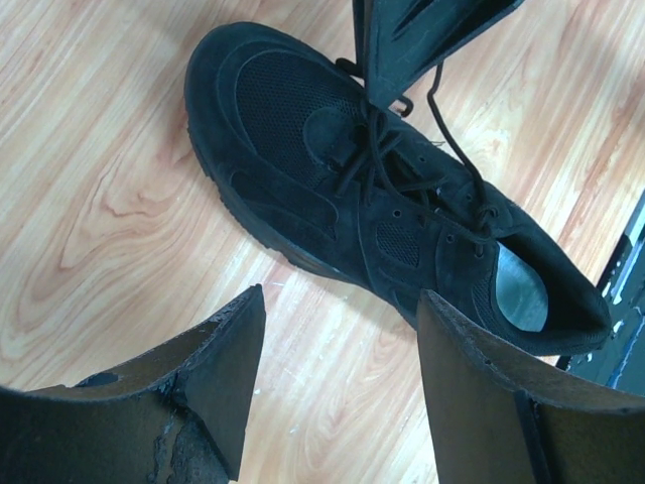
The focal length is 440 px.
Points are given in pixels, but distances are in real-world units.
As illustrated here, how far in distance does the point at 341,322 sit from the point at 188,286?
10.5 centimetres

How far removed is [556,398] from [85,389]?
0.071 metres

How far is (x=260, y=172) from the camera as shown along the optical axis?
22.2cm

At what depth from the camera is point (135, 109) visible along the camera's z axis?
250 mm

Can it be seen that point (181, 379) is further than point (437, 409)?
No

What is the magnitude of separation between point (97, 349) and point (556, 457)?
25.9 centimetres

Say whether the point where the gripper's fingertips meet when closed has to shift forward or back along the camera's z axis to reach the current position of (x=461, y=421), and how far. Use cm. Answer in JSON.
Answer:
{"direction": "back", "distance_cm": 5.7}

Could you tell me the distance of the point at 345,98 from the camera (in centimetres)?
21.7

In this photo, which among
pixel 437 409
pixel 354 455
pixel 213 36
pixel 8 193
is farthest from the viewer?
pixel 354 455

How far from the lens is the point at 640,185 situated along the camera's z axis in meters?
0.398

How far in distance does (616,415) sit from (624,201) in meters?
0.436

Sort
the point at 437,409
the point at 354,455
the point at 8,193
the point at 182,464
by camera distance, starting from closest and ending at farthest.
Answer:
1. the point at 182,464
2. the point at 437,409
3. the point at 8,193
4. the point at 354,455

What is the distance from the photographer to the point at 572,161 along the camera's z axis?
1.199 ft

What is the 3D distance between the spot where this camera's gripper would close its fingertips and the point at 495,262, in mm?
106

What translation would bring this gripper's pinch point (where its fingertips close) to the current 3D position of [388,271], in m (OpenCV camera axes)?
(0.030, -0.003, 0.088)

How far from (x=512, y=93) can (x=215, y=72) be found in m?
0.242

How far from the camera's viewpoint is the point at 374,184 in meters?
0.219

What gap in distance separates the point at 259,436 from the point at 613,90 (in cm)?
41.1

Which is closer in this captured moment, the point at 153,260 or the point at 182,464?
the point at 182,464

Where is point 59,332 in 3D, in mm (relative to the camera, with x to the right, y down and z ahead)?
(-146, 50, 248)

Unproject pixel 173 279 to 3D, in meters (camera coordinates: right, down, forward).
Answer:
(-0.089, 0.023, 0.266)

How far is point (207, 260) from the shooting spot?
271 millimetres

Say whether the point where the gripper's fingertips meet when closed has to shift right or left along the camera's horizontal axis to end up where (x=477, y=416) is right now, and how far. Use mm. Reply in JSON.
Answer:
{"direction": "right", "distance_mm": 24}

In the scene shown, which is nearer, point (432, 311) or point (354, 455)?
point (432, 311)

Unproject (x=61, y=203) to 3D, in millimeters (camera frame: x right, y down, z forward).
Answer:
(-141, -21, 242)

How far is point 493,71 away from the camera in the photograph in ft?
1.080

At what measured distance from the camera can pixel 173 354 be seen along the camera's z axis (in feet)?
0.292
